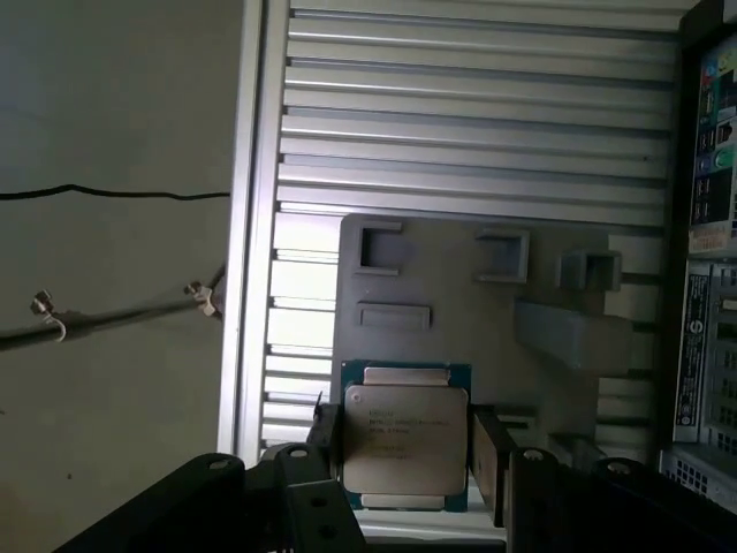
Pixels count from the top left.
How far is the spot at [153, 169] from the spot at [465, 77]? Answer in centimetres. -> Approx. 108 centimetres.
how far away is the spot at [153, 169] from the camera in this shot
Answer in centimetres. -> Approx. 122 centimetres.
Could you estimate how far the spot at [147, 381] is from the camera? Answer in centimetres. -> Approx. 123 centimetres.
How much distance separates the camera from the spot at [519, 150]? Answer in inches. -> Approx. 15 inches.
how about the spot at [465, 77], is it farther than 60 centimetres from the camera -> No.
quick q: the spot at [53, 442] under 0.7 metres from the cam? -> No.
